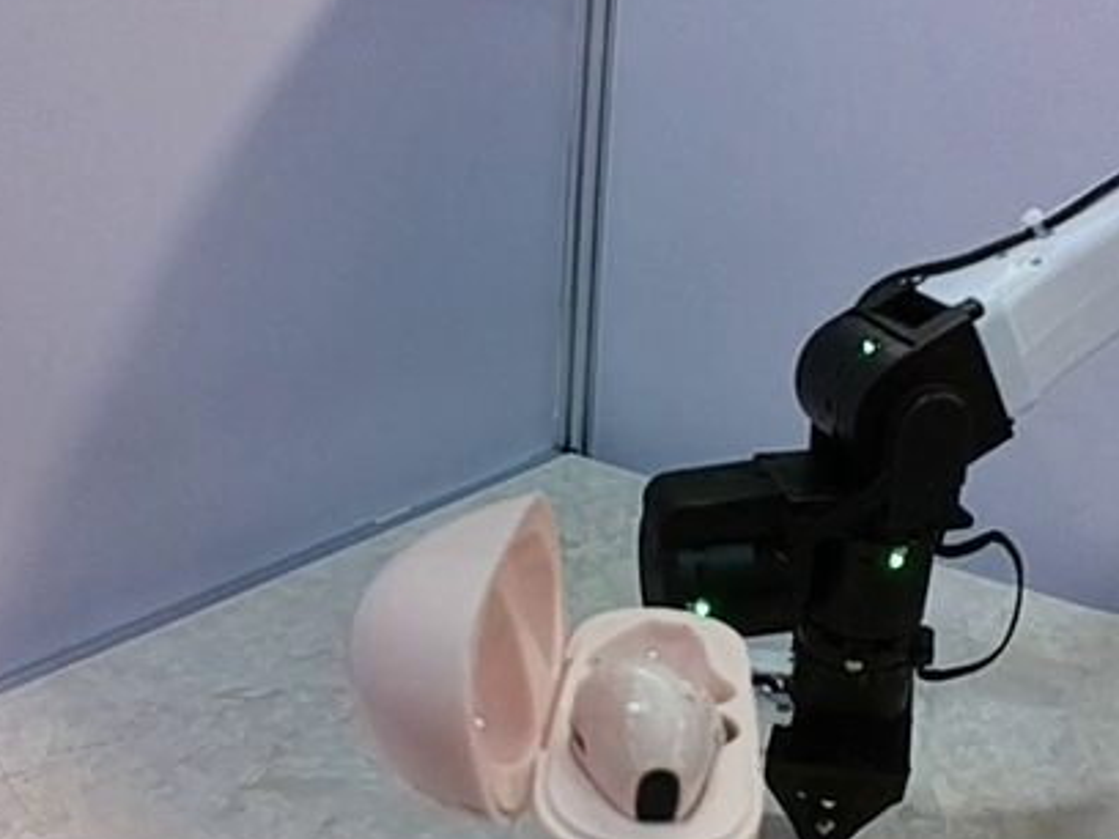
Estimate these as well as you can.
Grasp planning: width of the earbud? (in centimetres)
1.3
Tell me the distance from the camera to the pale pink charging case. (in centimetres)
7.4
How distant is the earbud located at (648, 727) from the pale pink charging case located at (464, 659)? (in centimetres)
1.7
